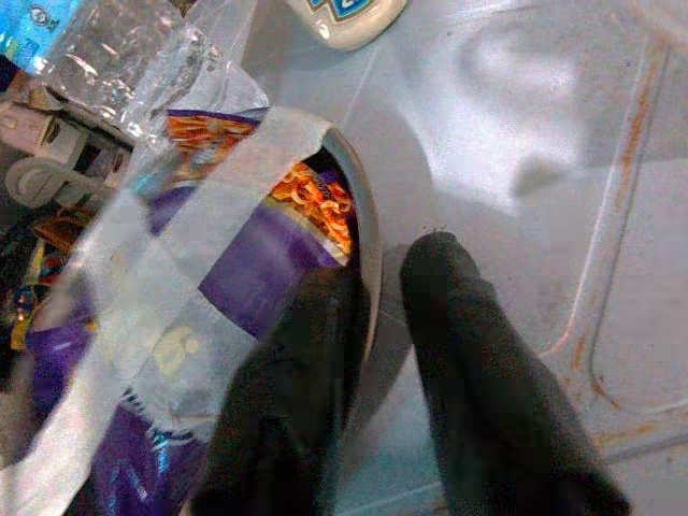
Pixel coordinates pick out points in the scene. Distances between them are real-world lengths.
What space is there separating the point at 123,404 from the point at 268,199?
2.81 inches

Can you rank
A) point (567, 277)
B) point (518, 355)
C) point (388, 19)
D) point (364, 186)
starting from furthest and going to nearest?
point (388, 19), point (364, 186), point (567, 277), point (518, 355)

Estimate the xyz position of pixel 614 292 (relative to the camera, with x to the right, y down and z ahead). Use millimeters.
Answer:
(51, 7, 81)

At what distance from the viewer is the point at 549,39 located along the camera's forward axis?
0.372 ft

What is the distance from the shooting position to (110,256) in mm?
136

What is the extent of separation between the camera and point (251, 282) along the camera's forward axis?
11.7 centimetres

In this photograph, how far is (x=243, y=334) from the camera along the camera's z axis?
0.373 ft

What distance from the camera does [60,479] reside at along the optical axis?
0.124 metres

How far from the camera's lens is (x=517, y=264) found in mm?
96

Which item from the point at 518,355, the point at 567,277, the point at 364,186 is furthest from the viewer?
the point at 364,186

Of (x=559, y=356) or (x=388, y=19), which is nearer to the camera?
(x=559, y=356)

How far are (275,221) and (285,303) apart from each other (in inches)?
1.35

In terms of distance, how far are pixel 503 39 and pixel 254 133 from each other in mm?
80

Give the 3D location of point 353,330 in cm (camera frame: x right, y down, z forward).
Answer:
(0.2, 1.5, 8.5)

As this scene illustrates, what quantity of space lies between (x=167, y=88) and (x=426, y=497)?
0.184m

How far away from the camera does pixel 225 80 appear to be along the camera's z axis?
0.652 feet

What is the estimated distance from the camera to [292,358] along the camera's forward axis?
6.7 cm

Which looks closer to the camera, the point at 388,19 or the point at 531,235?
the point at 531,235

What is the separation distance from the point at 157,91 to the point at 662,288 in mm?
193

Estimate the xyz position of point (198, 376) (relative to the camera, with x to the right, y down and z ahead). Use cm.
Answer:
(-3.9, 3.3, 11.5)

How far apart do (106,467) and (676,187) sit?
0.155 m

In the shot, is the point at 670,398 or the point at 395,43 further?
the point at 395,43

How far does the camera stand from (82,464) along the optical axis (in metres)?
0.124
